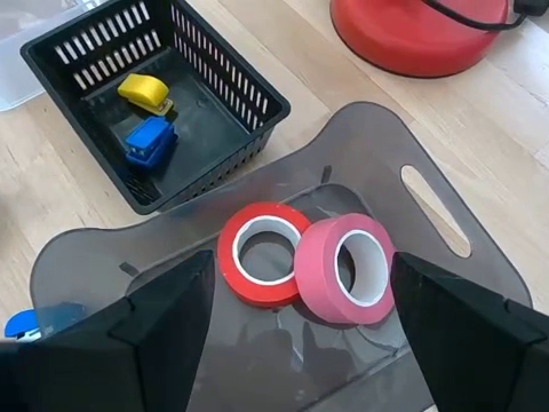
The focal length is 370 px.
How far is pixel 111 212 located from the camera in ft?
0.854

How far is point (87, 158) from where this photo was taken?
0.276 metres

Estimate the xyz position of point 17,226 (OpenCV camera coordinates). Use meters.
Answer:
(-0.179, 0.014, 0.255)

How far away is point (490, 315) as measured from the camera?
68 mm

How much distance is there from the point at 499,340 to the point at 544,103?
319mm

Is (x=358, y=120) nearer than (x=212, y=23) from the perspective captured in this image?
Yes

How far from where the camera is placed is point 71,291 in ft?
0.771

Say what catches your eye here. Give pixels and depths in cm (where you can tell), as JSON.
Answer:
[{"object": "grey see-through bin", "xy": [434, 206]}, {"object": "black basket", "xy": [233, 85], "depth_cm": 26.3}, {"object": "red tape roll", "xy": [264, 254], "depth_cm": 24.8}, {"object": "yellow stapler", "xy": [145, 93], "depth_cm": 27.0}]

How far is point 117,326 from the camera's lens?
6.2 cm

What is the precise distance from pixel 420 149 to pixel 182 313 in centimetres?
25.4

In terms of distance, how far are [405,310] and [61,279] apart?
0.725ft

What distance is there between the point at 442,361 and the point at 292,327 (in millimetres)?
162

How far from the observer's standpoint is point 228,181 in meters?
0.271

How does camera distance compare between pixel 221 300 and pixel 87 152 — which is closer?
pixel 221 300

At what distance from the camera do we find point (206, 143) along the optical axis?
280 mm

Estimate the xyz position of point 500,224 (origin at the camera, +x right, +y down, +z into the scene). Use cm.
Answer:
(16.1, 1.3, 26.4)

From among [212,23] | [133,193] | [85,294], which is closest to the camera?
[133,193]

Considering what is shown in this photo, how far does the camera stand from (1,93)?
274 millimetres
